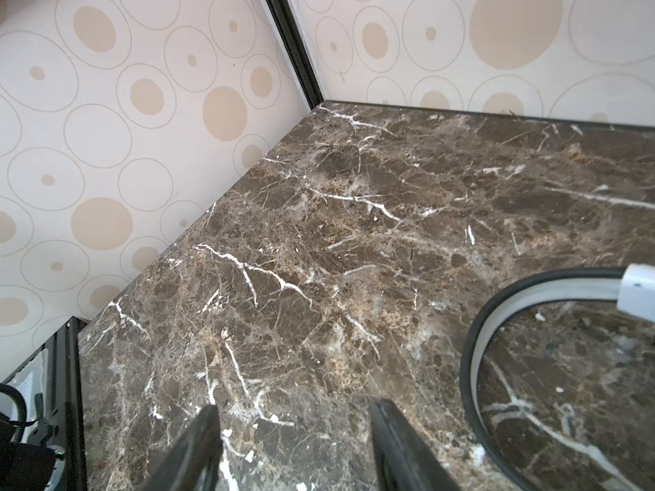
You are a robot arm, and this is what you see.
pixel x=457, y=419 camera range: 25.1 cm
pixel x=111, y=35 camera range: 46.7 cm
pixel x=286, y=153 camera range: 62.6 cm
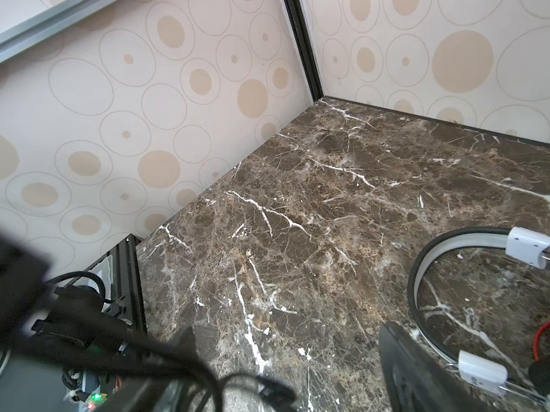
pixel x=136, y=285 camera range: 55.4 cm
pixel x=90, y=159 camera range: 58.2 cm
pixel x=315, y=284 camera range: 37.1 cm
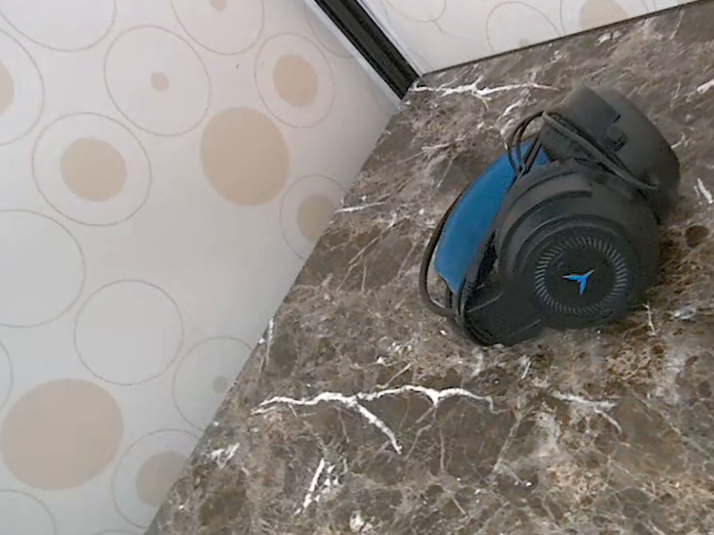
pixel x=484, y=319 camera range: 42.1 cm
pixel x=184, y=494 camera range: 68.4 cm
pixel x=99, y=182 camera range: 74.0 cm
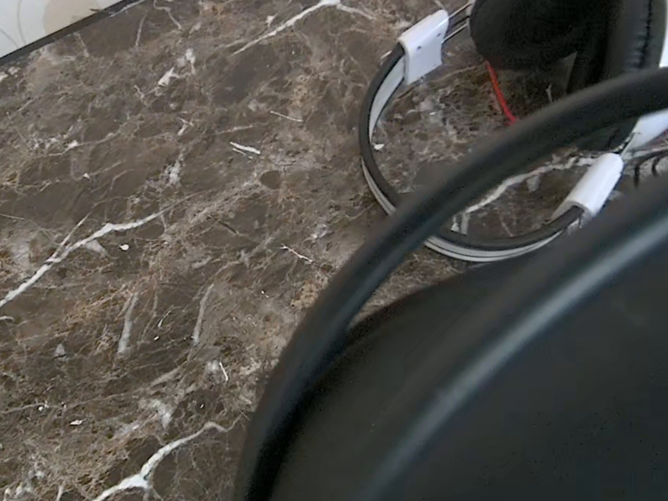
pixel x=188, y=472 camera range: 31.4 cm
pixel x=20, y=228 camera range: 37.3 cm
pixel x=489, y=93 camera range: 42.8 cm
